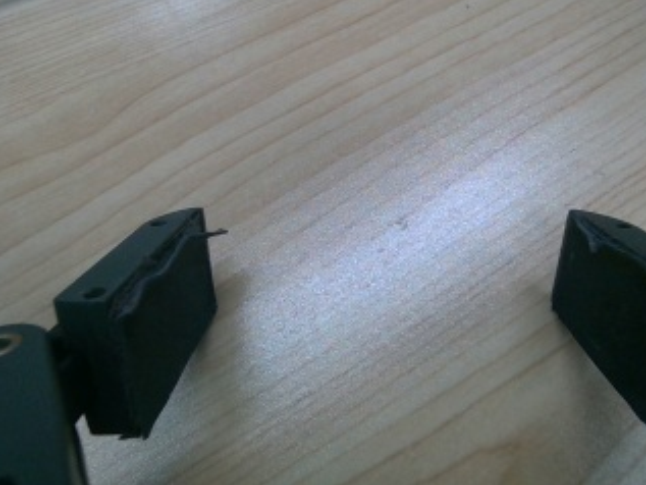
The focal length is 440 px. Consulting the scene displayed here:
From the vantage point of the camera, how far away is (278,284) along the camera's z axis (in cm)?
10.8

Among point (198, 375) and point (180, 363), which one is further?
point (198, 375)

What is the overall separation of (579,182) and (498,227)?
0.03 metres

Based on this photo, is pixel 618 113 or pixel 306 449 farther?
pixel 618 113

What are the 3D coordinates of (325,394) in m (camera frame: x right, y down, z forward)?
(0.001, 0.033, 0.096)

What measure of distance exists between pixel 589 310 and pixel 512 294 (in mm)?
26

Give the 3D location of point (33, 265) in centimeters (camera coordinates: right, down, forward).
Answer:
(-7.0, 0.6, 11.3)

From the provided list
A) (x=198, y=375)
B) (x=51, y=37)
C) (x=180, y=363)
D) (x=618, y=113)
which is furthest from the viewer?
(x=51, y=37)

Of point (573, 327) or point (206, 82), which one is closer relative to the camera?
point (573, 327)

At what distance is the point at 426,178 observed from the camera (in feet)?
0.39

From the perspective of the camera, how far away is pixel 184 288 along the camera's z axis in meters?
0.08

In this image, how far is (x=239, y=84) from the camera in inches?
5.28

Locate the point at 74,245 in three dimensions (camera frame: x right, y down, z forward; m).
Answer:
(-0.062, 0.001, 0.115)

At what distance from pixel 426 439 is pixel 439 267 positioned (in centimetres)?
3.9

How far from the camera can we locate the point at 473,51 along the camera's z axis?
13.6 centimetres

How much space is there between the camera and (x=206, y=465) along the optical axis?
0.09 m

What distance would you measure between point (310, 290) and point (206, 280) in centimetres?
2.6

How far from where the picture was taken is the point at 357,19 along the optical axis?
144 mm

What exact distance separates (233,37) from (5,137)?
0.233 feet

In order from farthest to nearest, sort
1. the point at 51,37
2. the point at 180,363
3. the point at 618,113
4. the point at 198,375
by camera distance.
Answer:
the point at 51,37, the point at 618,113, the point at 198,375, the point at 180,363

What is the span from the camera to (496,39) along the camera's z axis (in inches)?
5.42

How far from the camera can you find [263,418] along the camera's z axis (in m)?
0.10

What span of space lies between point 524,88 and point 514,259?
2.24 inches
